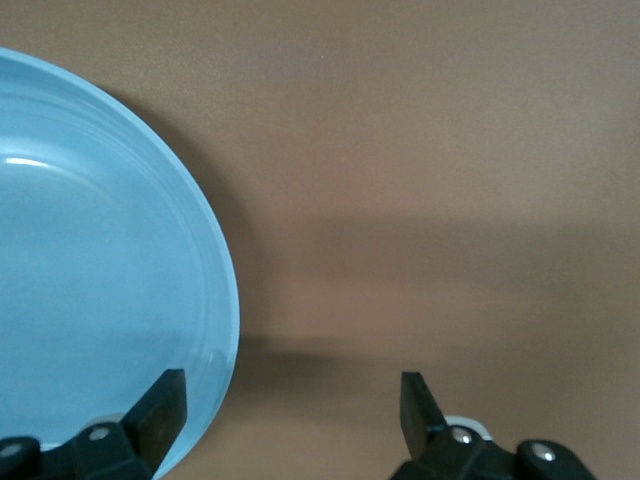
pointing at the blue plate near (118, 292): required horizontal and vertical move 79 millimetres to the left, then 36 millimetres up
How far forward along the approach axis does the blue plate sit relative to the gripper's fingertips? about 11 millimetres
